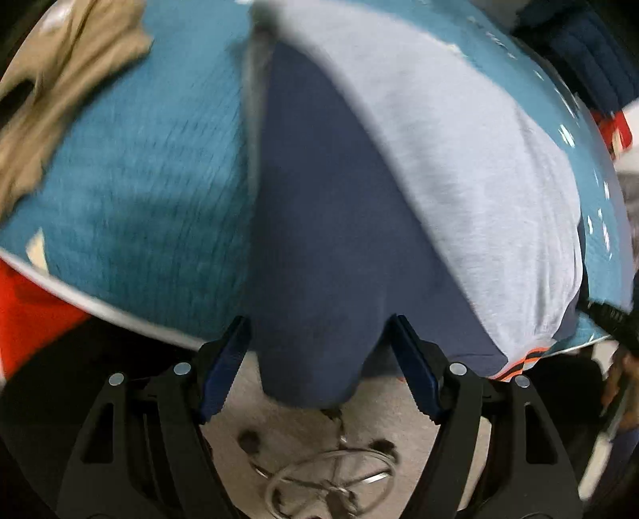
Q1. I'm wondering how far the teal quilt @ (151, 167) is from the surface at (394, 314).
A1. My estimate is 16 cm.

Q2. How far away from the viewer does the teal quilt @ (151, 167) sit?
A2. About 11 cm from the camera.

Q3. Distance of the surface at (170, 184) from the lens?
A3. Roughly 11 cm from the viewpoint.

